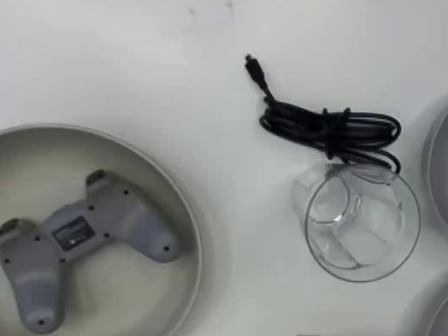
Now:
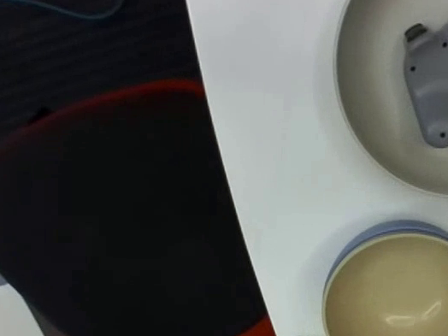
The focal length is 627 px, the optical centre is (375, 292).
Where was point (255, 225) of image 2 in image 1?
out of view
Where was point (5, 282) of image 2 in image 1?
out of view
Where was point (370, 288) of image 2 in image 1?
out of view
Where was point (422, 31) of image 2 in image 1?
[14, 226]
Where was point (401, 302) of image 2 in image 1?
out of view
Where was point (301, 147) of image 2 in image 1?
out of view
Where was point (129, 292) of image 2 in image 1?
out of view
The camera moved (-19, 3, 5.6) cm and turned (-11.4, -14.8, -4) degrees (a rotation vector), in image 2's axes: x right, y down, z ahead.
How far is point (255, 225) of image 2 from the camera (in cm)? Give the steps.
Same point in image 1: out of view, so can't triangulate
Depth ≈ 61.0 cm
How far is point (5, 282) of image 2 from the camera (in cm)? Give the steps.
Same point in image 1: out of view, so can't triangulate
Depth ≈ 104.2 cm
